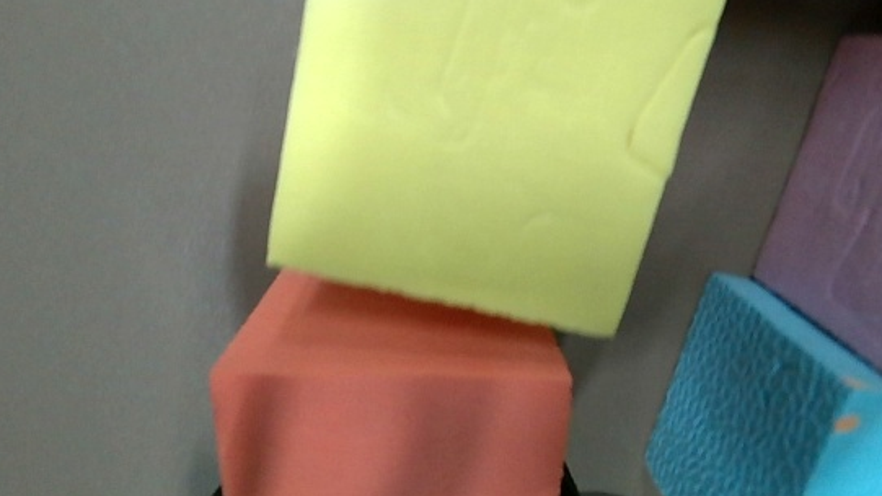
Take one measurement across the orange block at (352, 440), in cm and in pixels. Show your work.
Actual span ≈ 5.9 cm
Opposite edges: (219, 440), (564, 440)
Span in the image = 564 − 219 = 345 px
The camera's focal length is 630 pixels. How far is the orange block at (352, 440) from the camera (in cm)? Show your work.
Distance = focal length × actual span / span in the image = 630 × 5.9 / 345 = 10.8 cm
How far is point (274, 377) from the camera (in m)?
0.10
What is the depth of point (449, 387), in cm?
10.6
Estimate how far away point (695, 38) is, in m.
0.09
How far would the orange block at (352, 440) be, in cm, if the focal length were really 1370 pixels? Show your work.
Distance = focal length × actual span / span in the image = 1370 × 5.9 / 345 = 23.4 cm
